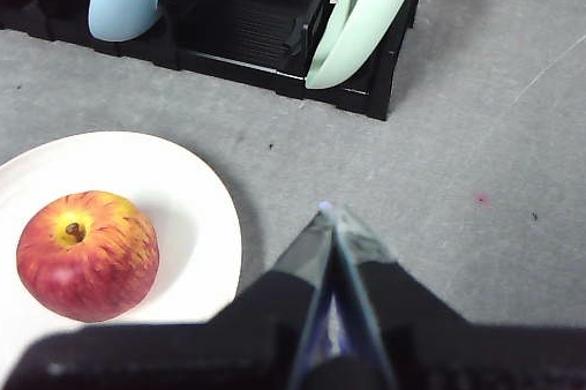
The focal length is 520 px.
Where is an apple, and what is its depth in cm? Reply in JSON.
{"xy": [88, 248], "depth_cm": 27.5}
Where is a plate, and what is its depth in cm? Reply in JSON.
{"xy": [165, 179], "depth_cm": 36.2}
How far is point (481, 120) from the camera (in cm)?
40.4
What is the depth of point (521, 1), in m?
0.48
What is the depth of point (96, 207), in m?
0.29
